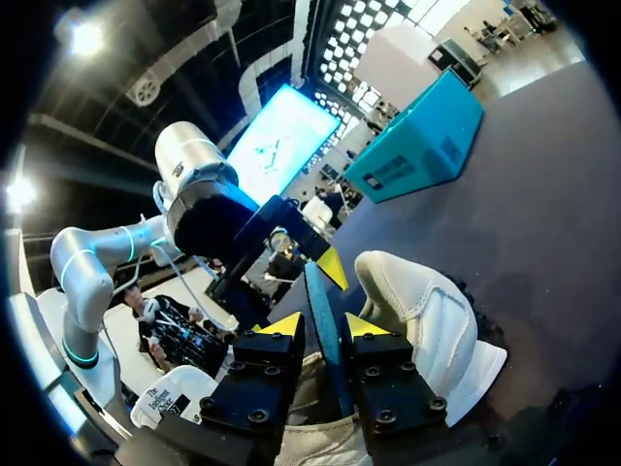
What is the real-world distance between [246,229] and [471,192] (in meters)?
0.305

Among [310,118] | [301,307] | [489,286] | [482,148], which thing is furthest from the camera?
[310,118]

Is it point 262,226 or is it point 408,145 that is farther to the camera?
point 408,145

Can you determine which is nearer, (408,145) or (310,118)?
(408,145)

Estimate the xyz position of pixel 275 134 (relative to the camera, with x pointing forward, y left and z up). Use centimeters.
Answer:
(154.1, 41.6, 88.6)

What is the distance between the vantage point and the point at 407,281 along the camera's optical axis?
95 millimetres

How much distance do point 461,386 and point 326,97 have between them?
7847 millimetres

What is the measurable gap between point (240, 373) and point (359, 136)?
23.982 ft

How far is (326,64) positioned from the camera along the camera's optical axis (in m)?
4.951

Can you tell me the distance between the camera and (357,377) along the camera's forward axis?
0.215ft

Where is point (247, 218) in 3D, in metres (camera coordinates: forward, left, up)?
(0.192, 0.075, 0.020)

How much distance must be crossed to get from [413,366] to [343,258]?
48.6 centimetres

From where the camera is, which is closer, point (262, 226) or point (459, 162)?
point (262, 226)

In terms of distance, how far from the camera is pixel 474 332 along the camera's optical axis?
86 millimetres

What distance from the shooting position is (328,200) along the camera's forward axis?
3708 millimetres

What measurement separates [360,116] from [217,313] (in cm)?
743.0

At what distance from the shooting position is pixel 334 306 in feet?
1.275

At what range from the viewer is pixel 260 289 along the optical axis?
3098mm

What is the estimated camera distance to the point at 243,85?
4.193 meters

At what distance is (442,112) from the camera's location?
0.290 meters

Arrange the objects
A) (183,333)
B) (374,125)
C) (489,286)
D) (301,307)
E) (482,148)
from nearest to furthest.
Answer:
(489,286), (482,148), (301,307), (183,333), (374,125)

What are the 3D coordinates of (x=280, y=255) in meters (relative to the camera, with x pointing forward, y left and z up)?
(2.739, 0.588, -0.231)

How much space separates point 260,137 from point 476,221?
5.811 ft
